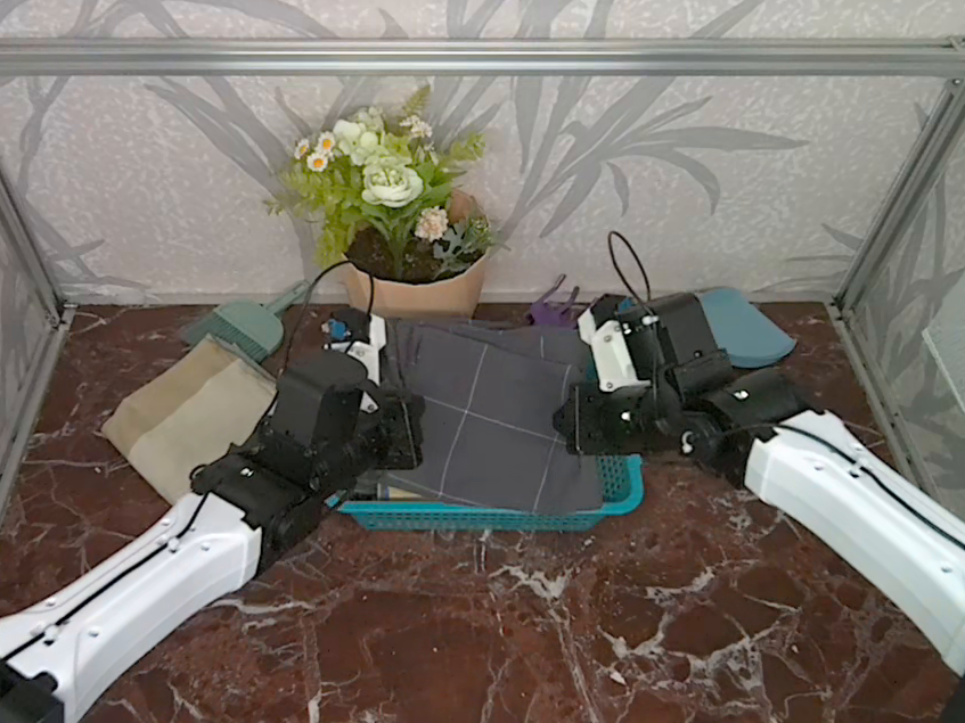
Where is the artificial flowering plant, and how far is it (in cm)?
(376, 188), 91.3 cm
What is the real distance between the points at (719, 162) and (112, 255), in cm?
85.6
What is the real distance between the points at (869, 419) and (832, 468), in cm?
65.6
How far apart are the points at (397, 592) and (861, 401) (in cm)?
68.3
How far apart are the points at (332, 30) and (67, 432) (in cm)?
60.3
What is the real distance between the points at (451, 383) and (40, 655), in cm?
48.3
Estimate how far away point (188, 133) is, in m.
1.063
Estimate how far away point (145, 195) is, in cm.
113.5
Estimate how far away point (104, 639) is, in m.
0.475
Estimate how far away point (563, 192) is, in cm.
114.9
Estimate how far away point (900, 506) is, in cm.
50.2
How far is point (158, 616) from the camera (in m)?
0.515
